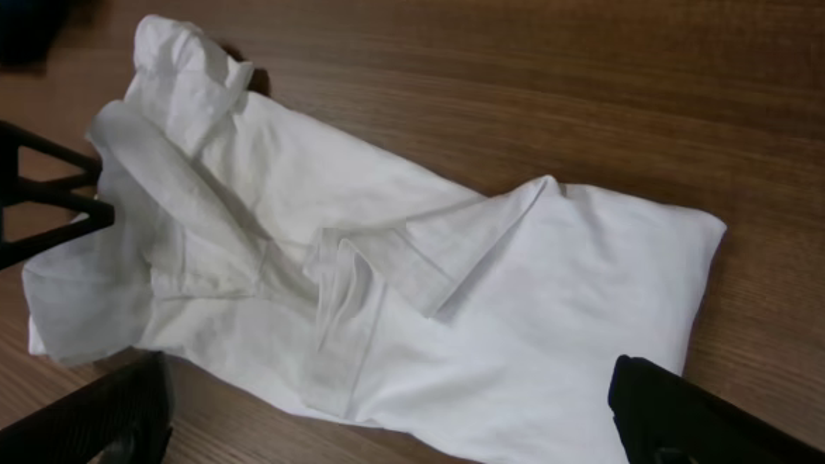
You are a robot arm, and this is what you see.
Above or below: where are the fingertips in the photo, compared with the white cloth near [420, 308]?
Below.
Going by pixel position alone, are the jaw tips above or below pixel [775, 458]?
Above.
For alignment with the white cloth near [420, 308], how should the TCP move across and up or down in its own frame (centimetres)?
Right: 1.0 cm, then down: 8.2 cm.
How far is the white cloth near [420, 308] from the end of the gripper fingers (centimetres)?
15.8 cm.
